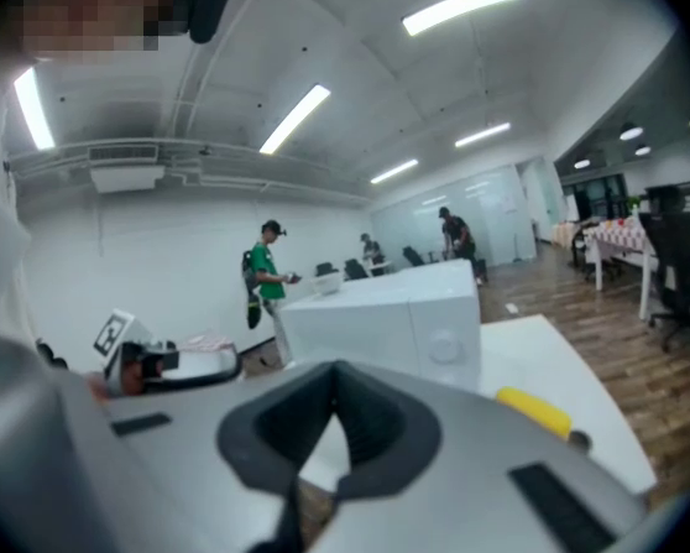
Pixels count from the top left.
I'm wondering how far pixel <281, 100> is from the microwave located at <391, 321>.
11.2 ft
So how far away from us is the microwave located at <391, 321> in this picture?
1.1 ft
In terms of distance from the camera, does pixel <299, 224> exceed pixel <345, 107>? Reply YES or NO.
YES
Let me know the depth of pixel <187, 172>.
6.3 ft
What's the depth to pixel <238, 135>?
8.1 ft
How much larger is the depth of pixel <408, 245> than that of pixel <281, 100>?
10.4 ft
